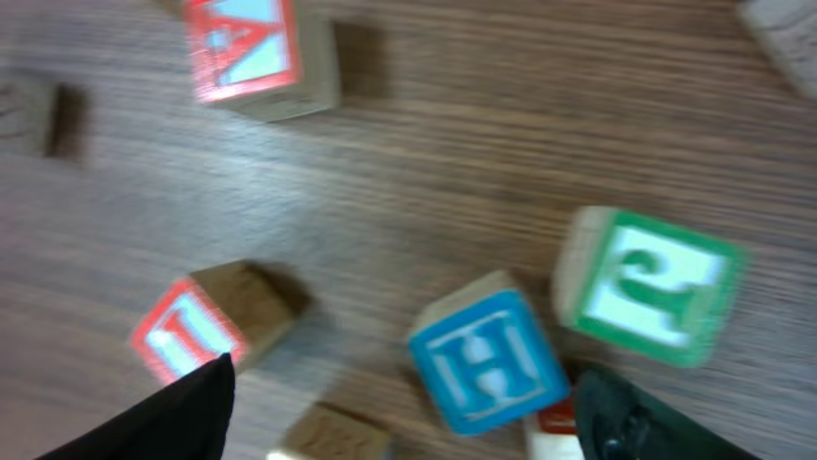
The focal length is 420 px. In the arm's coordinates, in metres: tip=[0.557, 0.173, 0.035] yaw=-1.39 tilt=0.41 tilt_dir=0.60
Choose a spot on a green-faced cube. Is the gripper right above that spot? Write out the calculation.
Green-faced cube: at (645, 279)
Going straight down, the gripper lands at: (413, 359)
Error right in the picture: about 0.054 m
Error up in the picture: about 0.024 m
Picture right, in the arm's axes = (cos(yaw), sin(yaw)) = (cos(-1.39), sin(-1.39)) = (0.180, -0.984)
Picture up, in the arm's axes = (-sin(yaw), cos(yaw)) = (0.984, 0.180)
Move = error right * picture right + error up * picture up = 0.054 * (0.180, -0.984) + 0.024 * (0.984, 0.180) = (0.033, -0.049) m
New position = tip + move = (0.557, 0.173) + (0.033, -0.049) = (0.590, 0.124) m
Length of the move = sqrt(0.033^2 + (-0.049)^2) = 0.059 m
Lined up (within 0.02 m)? 0.059 >= 0.02, so no
